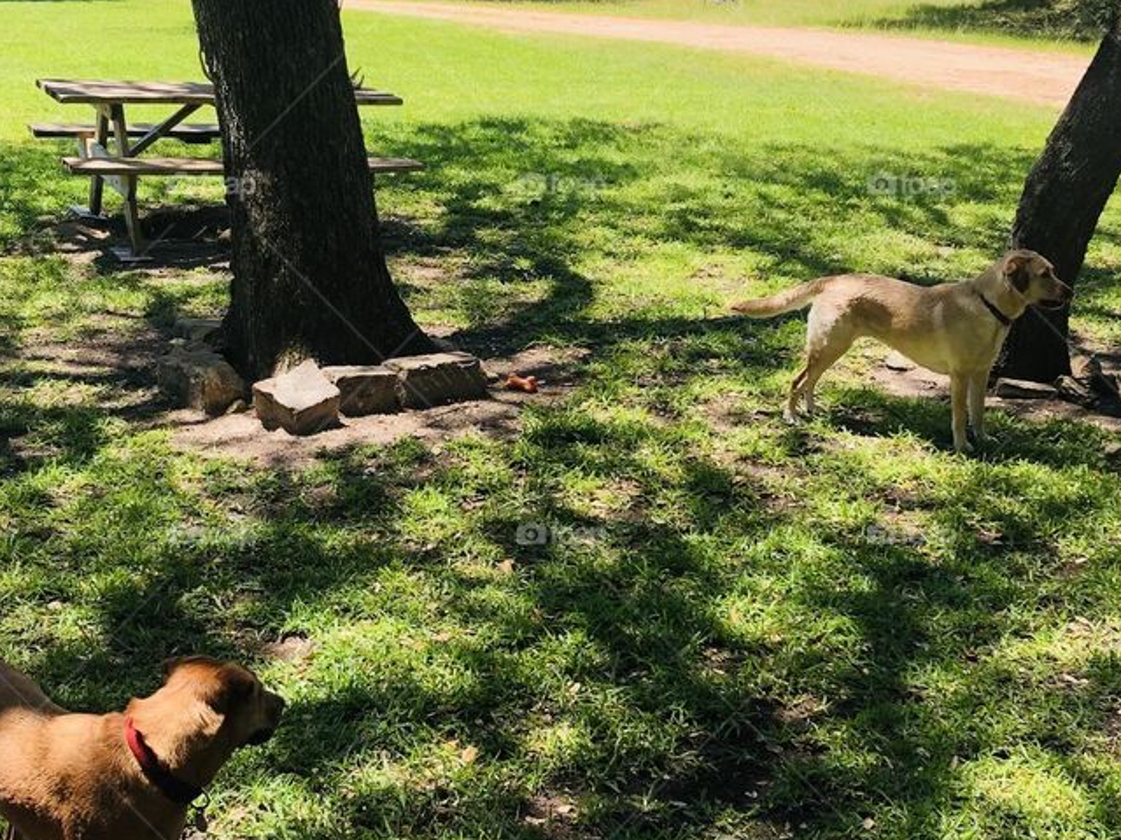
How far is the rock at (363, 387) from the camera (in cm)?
692.2
